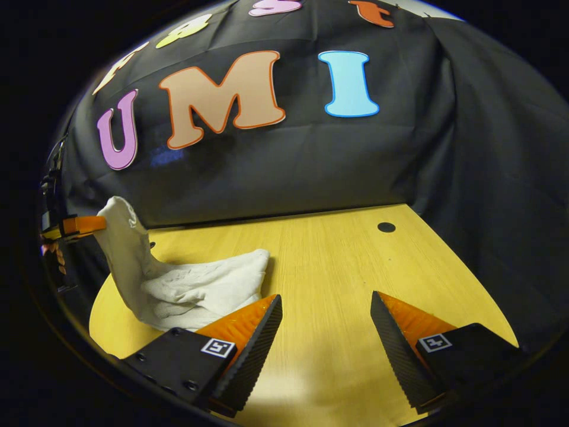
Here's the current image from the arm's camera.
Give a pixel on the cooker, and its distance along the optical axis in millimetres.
I'd need a view that shows the cooker, and this one doesn't.
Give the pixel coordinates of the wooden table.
(329,249)
